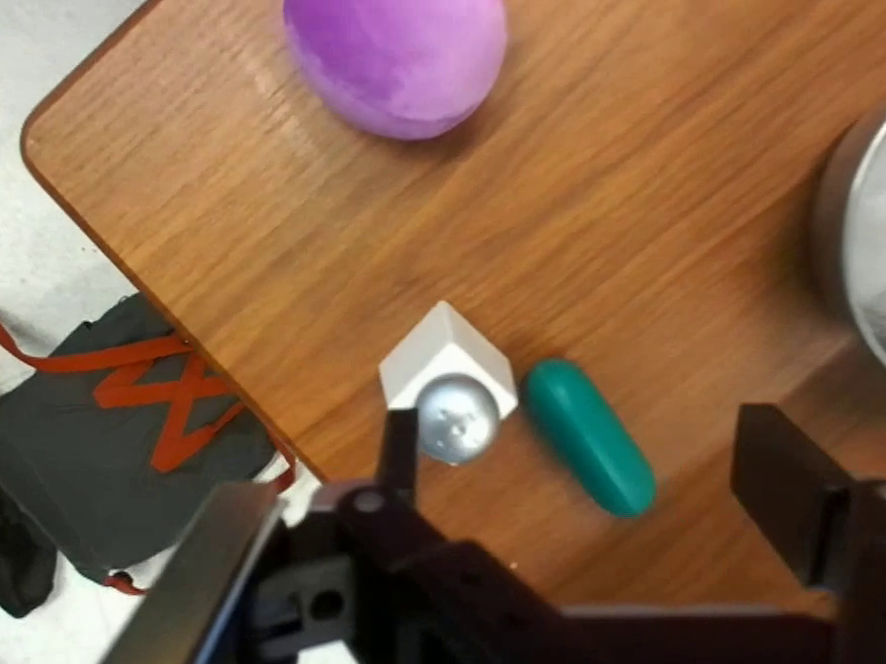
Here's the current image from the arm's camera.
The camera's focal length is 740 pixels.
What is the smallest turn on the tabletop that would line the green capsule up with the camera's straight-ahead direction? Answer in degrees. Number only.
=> 35
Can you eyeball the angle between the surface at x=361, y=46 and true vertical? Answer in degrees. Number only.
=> 73
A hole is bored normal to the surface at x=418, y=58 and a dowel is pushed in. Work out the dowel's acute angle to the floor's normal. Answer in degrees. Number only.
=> 14
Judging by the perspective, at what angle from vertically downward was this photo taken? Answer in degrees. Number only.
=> 11
